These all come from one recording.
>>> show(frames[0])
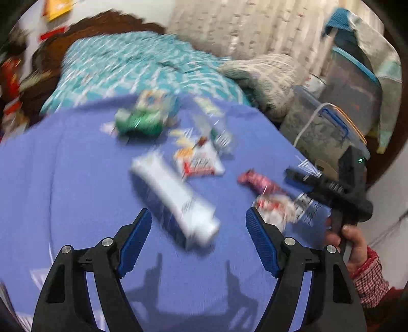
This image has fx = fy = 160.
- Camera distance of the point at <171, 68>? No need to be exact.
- 84 cm
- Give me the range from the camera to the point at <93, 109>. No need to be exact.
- 32 cm
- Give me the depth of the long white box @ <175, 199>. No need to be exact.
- 17 cm
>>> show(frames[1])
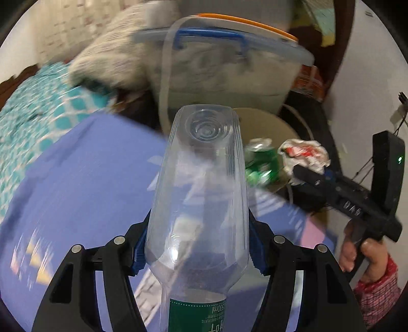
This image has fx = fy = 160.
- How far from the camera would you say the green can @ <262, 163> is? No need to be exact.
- 29 cm
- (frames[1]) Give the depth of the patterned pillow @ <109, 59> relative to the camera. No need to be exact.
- 33 cm
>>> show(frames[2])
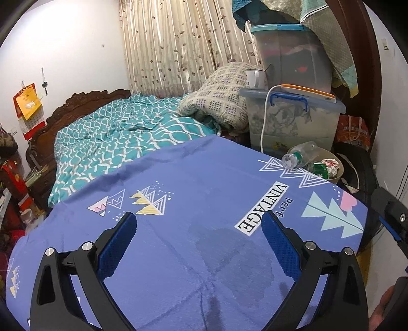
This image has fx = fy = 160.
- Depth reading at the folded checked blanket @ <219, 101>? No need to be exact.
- 69 cm
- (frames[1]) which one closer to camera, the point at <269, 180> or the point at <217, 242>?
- the point at <217, 242>
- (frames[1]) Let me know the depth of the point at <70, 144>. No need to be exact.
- 29 cm
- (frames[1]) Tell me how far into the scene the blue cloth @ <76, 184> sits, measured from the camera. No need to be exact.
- 23 cm
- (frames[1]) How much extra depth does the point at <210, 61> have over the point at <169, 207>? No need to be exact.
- 22 cm
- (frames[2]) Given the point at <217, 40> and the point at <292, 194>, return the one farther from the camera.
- the point at <217, 40>
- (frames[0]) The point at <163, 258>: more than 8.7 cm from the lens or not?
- yes
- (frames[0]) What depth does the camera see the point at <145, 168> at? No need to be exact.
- 19 cm
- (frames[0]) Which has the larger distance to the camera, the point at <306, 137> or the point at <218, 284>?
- the point at <306, 137>
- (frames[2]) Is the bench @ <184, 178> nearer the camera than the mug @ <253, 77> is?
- yes
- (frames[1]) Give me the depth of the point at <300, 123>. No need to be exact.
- 60 cm
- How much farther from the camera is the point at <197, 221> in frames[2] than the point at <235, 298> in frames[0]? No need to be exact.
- 16 cm
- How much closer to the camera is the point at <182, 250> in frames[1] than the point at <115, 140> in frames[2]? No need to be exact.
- 87 cm
